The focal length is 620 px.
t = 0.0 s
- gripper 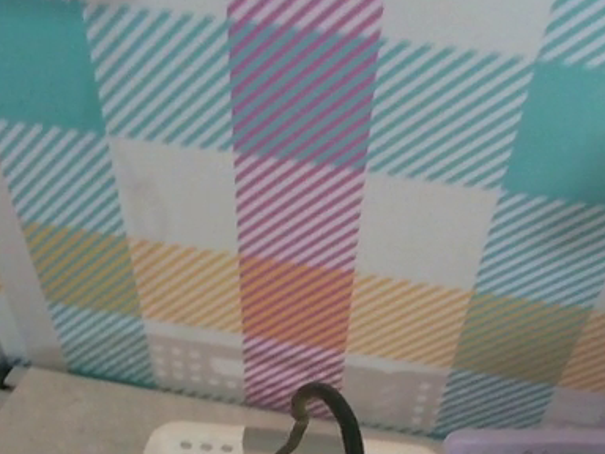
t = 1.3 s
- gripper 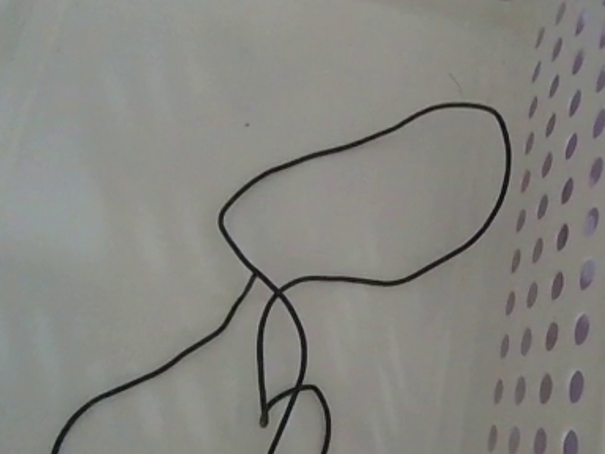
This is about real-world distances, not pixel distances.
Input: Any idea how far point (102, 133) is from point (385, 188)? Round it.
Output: 10 cm.
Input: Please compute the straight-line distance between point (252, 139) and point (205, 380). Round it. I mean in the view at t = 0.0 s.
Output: 26 cm.
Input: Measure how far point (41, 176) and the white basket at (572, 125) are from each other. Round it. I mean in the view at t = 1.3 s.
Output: 18 cm.
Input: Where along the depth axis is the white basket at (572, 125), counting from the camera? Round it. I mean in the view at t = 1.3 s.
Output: 19 cm.
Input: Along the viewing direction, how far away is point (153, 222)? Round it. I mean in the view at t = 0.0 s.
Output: 47 cm.
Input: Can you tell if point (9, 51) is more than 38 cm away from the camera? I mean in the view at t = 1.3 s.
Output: No.
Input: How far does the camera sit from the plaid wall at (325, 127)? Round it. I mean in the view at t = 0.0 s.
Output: 39 cm.
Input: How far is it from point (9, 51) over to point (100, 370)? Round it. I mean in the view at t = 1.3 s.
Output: 12 cm.
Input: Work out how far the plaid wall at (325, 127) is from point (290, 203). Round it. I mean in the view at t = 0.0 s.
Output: 7 cm.
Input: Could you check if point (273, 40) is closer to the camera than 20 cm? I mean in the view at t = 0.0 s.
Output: No.
